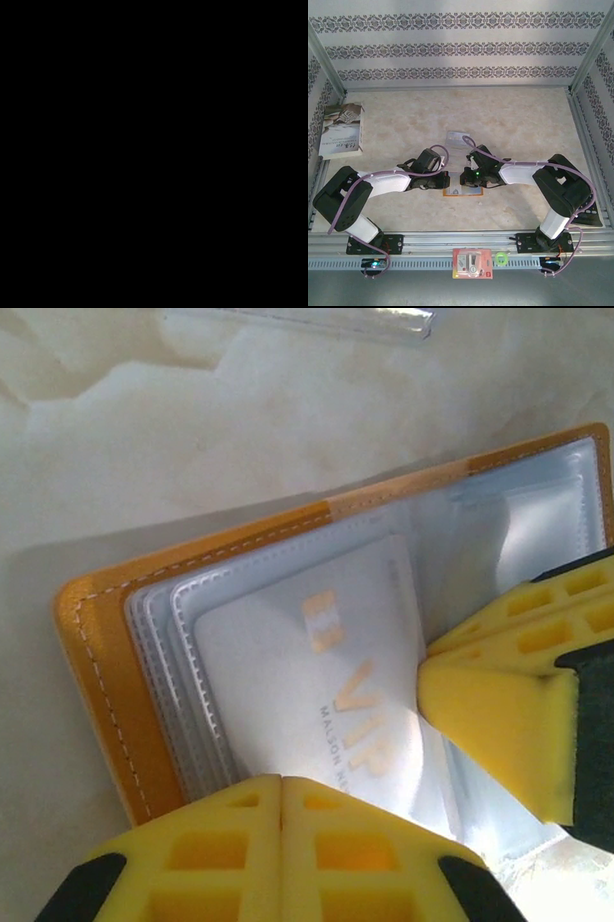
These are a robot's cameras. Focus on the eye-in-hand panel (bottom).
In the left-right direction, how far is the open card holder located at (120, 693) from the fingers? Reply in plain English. The off-center distance of the open card holder located at (120, 693) from the gripper centerline is 28 millimetres to the left.
